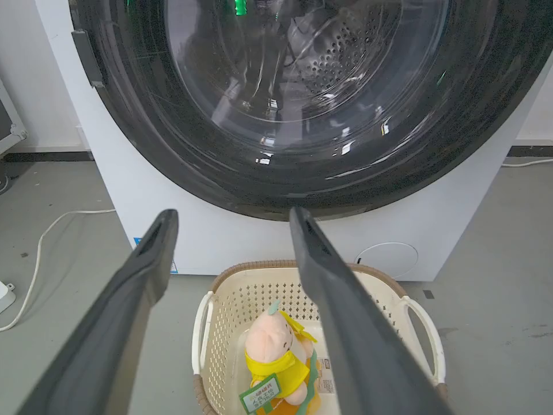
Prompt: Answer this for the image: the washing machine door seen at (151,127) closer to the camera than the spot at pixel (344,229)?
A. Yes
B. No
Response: A

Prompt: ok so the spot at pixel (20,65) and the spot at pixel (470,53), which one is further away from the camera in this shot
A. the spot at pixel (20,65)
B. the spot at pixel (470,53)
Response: A

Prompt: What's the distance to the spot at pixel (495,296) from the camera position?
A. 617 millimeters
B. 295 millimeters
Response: A

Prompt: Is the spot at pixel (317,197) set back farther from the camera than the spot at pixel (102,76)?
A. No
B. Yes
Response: B

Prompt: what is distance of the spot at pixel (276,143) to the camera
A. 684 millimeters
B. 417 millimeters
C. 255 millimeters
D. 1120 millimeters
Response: B

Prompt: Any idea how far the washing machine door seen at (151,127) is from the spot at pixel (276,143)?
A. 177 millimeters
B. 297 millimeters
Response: A

